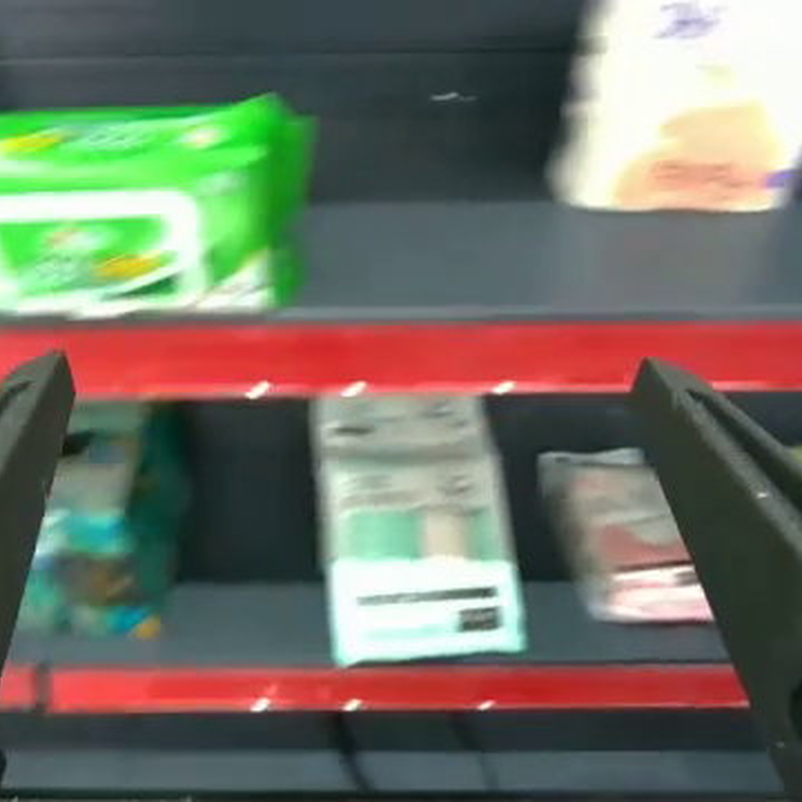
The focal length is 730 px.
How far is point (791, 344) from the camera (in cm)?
42.1
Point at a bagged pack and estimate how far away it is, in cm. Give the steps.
Location: (96, 212)
Endpoints: (83, 111), (95, 314)
Size in pixels = √((95 - 83)² + (314 - 111)²) = 203 px
Real size ≈ 11.1 cm
Distance from the camera = focal length × real size / size in pixels = 730 × 11.1 / 203 = 39.9 cm
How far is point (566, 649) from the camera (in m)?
0.721
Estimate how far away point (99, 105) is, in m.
0.666
